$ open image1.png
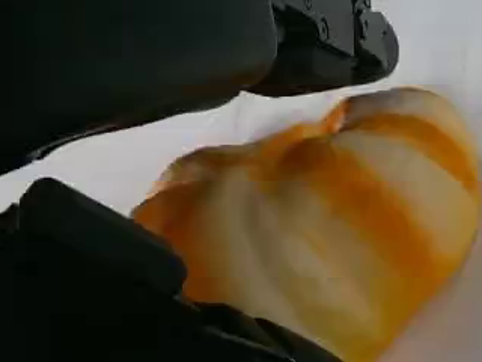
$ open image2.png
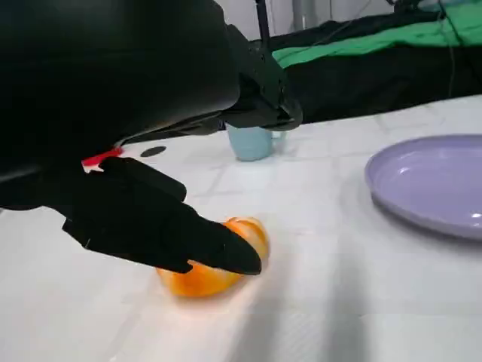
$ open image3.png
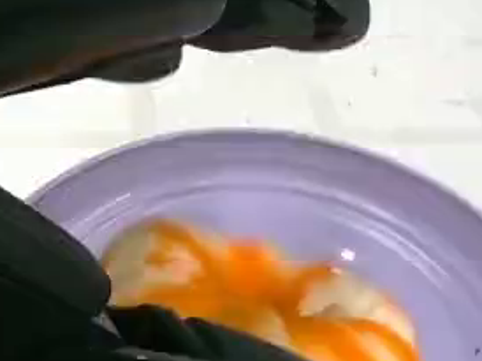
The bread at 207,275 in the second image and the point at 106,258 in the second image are 150 mm apart.
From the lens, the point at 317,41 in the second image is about 958 mm away.
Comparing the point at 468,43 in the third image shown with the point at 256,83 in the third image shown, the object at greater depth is the point at 468,43 in the third image shown.
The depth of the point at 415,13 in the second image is 1015 mm.
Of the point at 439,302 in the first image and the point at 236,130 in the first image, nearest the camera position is the point at 439,302 in the first image.
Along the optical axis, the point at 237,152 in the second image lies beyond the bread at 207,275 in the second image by 259 mm.
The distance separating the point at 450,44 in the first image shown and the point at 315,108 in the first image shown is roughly 54 mm.
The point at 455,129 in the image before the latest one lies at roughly 444 mm from the camera.
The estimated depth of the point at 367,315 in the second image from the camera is 202 mm.
